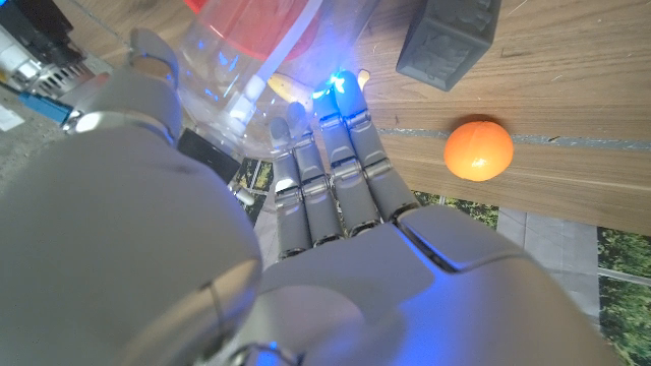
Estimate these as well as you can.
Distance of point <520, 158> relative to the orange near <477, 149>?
about 143 mm
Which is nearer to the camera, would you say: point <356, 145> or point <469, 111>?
point <356, 145>
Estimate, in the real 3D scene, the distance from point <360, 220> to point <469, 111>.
about 305 mm
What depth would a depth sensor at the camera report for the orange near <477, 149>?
about 282 mm
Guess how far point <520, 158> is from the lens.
about 359 mm
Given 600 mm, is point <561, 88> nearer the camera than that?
yes
